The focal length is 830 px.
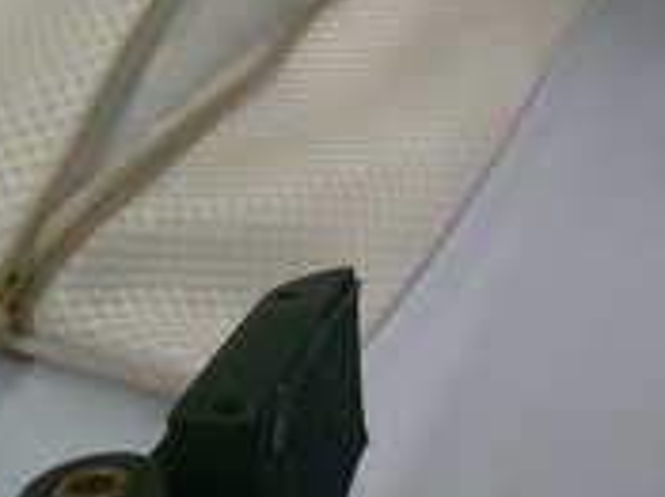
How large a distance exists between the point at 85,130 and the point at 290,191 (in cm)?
4.7

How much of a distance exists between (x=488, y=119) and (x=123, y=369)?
4.73 inches

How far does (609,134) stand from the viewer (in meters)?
0.251

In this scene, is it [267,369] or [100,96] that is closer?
[267,369]

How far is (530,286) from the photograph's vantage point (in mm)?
228

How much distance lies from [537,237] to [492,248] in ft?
0.049

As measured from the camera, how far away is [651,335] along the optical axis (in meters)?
0.226

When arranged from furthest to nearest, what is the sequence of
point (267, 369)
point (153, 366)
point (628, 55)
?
point (628, 55) > point (153, 366) > point (267, 369)

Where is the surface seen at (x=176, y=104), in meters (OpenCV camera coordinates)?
(-0.036, -0.035, 0.214)

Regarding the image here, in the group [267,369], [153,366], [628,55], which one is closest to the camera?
[267,369]

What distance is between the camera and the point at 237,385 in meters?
0.081

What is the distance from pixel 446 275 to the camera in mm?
227

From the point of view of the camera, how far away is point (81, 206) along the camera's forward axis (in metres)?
0.194

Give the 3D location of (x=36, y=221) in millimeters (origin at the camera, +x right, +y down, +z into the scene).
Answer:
(-62, -5, 194)

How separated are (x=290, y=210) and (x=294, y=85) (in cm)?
4.2

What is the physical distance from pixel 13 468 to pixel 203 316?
0.173 feet

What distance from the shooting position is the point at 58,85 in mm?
203

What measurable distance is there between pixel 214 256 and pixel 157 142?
0.030 meters

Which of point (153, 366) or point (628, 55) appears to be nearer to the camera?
point (153, 366)

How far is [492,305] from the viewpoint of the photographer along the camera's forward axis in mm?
225

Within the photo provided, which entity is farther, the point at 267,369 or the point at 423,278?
the point at 423,278

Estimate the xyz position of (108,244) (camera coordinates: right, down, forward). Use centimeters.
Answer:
(-4.7, 0.0, 19.4)

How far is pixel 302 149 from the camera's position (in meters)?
0.218
